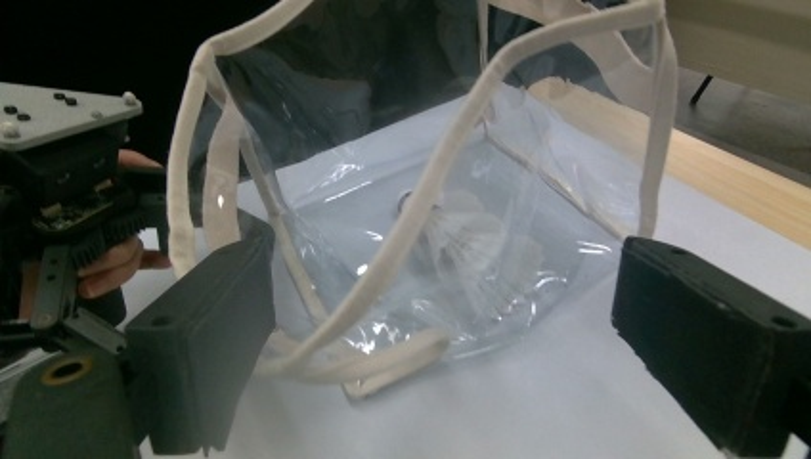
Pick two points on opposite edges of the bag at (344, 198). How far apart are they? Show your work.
True size ~ 26.7 cm
Endpoints: (169, 198), (655, 198)
Apparent size = 655 - 169 = 486 px
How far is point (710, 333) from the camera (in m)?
0.072
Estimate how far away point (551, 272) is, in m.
0.314
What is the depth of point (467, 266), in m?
0.323
